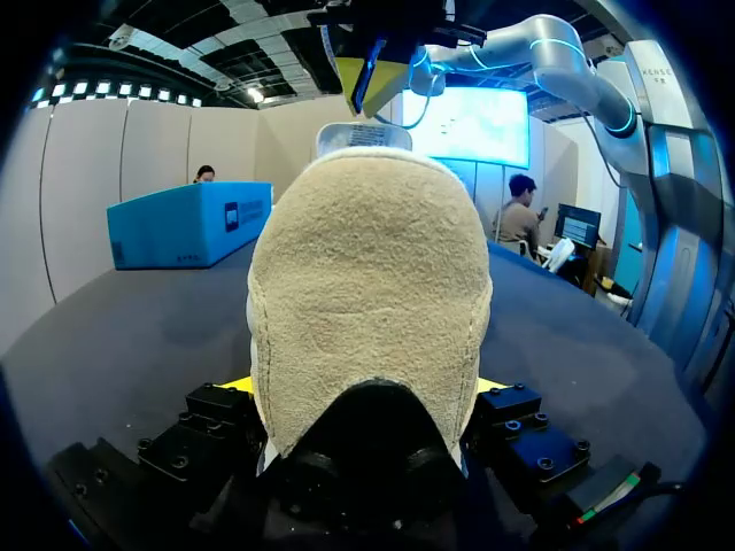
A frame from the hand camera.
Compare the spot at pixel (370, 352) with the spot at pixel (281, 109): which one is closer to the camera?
the spot at pixel (370, 352)
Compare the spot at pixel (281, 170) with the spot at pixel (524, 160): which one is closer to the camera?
the spot at pixel (524, 160)
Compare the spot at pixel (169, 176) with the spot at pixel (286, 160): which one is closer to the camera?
the spot at pixel (169, 176)
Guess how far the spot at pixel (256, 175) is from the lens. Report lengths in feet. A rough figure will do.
8 feet
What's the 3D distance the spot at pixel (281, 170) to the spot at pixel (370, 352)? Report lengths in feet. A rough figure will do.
9 feet
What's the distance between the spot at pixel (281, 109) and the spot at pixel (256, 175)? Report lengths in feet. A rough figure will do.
3 feet
